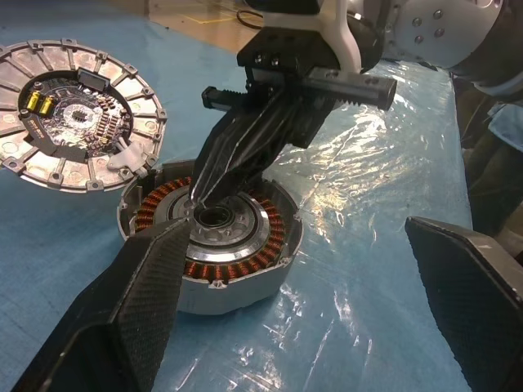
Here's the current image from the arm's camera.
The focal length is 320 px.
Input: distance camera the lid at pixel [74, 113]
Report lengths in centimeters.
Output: Approximately 17.2cm.
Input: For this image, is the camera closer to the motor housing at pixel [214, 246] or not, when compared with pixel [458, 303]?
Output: no
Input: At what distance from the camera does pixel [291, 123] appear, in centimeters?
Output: 17.0cm, roughly.
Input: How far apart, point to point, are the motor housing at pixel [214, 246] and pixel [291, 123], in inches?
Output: approx 3.0in
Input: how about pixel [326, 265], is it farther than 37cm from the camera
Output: no
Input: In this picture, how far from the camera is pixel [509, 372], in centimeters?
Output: It's about 6.1cm away.
